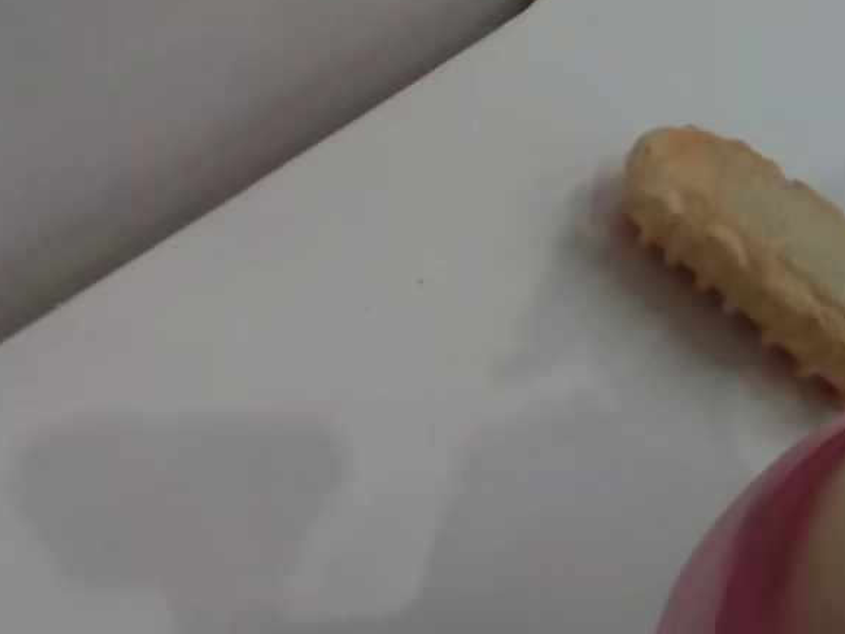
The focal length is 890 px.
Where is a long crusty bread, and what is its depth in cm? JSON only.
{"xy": [787, 260], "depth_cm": 32.8}
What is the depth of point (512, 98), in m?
0.410
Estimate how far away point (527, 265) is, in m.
0.362
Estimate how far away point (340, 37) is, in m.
0.390
